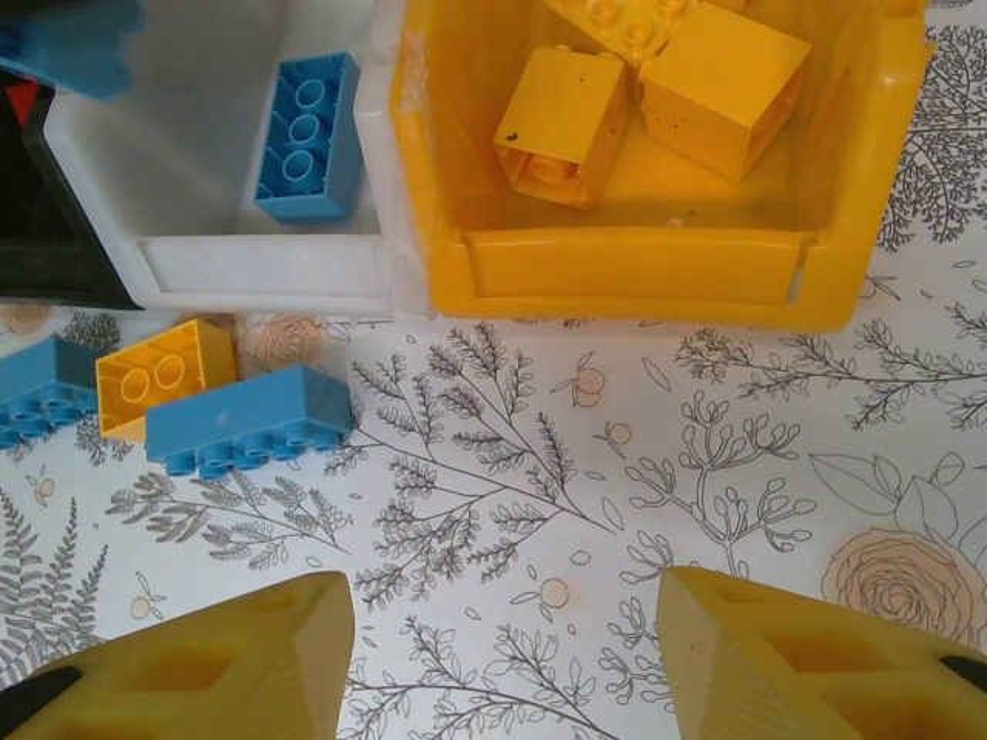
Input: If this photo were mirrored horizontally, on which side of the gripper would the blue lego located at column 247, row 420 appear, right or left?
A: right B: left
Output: A
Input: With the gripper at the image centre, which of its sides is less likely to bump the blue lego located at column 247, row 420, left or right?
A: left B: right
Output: B
